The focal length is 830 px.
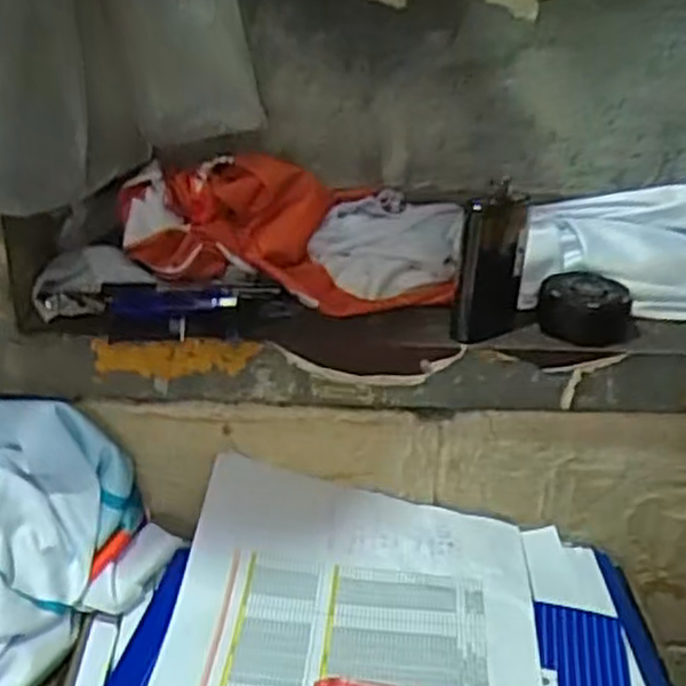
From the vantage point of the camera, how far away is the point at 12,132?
0.444 meters

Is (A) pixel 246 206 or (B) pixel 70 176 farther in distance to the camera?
(A) pixel 246 206

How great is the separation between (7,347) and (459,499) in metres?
0.316

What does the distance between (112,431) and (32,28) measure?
0.828ft

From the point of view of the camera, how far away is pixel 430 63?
517 mm

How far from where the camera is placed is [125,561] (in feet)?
1.743

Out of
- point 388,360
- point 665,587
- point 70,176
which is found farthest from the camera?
point 665,587

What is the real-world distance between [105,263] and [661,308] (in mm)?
370

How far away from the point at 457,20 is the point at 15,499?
0.399 metres

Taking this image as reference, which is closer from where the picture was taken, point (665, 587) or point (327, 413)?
point (327, 413)

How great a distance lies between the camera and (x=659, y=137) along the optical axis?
21.69 inches

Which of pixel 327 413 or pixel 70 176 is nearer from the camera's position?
pixel 70 176

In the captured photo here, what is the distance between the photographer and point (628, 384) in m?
0.535

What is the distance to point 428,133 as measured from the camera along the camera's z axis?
1.777ft

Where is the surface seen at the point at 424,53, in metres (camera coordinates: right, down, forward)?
(0.050, -0.178, 0.511)

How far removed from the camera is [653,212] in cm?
56.1

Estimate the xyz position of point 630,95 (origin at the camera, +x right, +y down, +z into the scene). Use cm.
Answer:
(18.4, -15.9, 53.6)

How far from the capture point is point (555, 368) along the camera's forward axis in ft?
1.730

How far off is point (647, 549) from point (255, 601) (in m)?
0.295

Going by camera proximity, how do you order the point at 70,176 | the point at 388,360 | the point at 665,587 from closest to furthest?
1. the point at 70,176
2. the point at 388,360
3. the point at 665,587

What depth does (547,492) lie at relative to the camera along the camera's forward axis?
1.914ft

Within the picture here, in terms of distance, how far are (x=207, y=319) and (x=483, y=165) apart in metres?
0.212

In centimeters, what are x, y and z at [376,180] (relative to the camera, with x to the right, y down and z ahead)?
(2.3, -11.1, 56.5)
